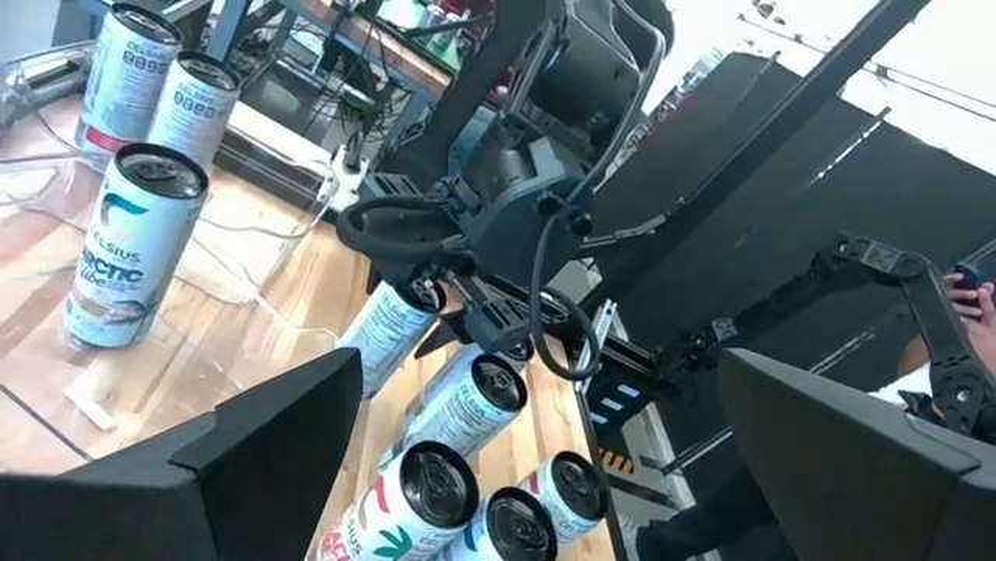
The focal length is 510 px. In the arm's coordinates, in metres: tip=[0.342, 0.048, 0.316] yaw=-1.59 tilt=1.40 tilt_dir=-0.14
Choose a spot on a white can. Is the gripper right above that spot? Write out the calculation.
White can: pixel (562, 483)
Going straight down, the gripper lands: below the picture
Error right in the picture ≈ 0.160 m
Error up in the picture ≈ 0.148 m
Picture right, in the arm's axes = (cos(yaw), sin(yaw)) = (cos(-1.59), sin(-1.59)) = (-0.019, -1.000)
Picture up, in the arm's axes = (-sin(yaw), cos(yaw)) = (1.000, -0.019)
Move = error right × picture right + error up × picture up = 0.160 × (-0.019, -1.000) + 0.148 × (1.000, -0.019) = (0.145, -0.163) m
Goal = tip + move = (0.342, 0.048) + (0.145, -0.163) = (0.487, -0.115) m
Length of the move = √(0.145² + (-0.163)²) = 0.218 m
Lined up (within 0.02 m)? 0.218 ≥ 0.02, so no
